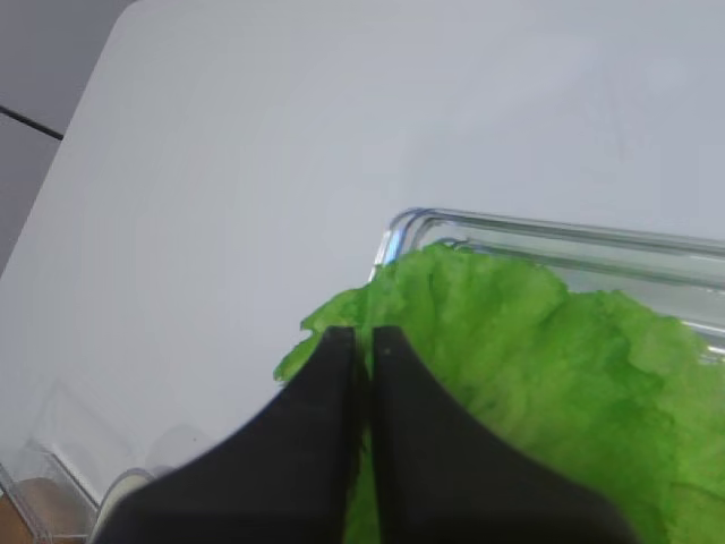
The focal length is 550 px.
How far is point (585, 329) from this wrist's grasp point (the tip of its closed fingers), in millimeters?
67

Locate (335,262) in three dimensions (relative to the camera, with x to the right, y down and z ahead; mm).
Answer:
(-15, 4, 282)

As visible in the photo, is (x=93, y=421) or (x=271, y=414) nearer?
(x=271, y=414)

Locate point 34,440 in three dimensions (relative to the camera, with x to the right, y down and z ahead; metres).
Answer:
(-0.243, 0.136, 0.409)

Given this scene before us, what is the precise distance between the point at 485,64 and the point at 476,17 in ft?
0.10

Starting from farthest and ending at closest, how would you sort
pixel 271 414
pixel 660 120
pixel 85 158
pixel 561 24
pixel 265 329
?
pixel 85 158
pixel 265 329
pixel 561 24
pixel 660 120
pixel 271 414

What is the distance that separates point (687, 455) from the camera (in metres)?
0.14

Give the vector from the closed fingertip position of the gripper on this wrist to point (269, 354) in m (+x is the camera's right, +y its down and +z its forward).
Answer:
(-0.050, 0.027, 0.167)

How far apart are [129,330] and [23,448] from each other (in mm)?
137

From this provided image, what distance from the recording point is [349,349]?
4.10 inches

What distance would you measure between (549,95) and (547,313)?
122 mm

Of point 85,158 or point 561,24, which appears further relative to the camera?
point 85,158

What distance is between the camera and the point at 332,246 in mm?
287

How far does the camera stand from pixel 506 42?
26.1cm

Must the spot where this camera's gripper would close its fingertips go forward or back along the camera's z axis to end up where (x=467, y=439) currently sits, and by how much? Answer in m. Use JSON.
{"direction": "back", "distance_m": 0.049}

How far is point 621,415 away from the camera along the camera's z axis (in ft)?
0.47

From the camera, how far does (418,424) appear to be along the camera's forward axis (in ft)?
0.25

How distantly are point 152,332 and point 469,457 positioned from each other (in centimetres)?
33.3

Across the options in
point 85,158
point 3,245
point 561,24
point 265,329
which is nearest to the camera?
point 561,24

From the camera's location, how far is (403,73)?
298 millimetres

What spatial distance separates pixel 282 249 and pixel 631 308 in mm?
200

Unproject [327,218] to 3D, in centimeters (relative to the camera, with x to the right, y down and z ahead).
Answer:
(-2.0, -2.0, 29.7)

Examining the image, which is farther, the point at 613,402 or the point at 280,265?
the point at 280,265

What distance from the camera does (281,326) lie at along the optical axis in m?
0.29

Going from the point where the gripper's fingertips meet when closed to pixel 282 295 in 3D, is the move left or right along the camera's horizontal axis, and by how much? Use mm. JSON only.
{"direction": "left", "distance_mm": 44}

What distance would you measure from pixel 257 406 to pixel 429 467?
0.23m

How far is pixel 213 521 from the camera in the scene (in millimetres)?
50
